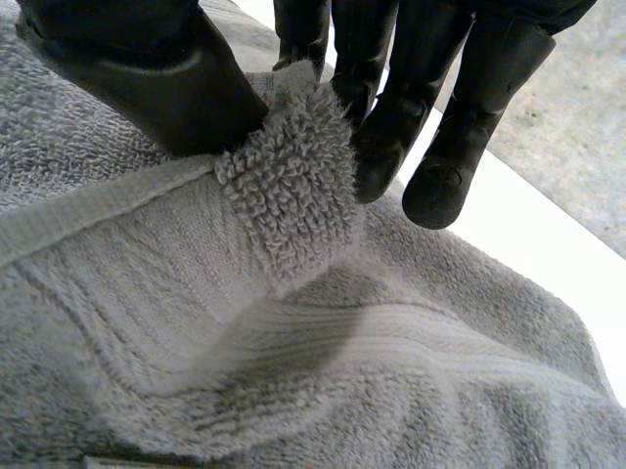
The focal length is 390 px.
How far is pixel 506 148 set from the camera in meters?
0.59

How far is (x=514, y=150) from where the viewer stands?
1.937 ft

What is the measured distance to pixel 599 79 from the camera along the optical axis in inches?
20.02

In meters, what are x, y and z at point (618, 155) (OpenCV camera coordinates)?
(0.423, -0.103, 0.523)

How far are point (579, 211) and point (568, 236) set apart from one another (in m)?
0.10

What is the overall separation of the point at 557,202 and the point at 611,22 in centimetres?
24.0

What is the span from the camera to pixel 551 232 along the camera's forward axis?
1.571ft

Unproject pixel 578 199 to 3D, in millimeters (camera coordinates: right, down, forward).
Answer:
(397, -47, 564)

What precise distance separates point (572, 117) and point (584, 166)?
0.236ft

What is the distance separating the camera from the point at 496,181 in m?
0.51

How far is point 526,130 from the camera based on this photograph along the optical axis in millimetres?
573

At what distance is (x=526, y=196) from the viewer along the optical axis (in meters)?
0.53

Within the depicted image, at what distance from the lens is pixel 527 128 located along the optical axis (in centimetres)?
57.1

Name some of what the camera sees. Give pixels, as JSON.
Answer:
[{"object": "towel", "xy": [294, 194]}]
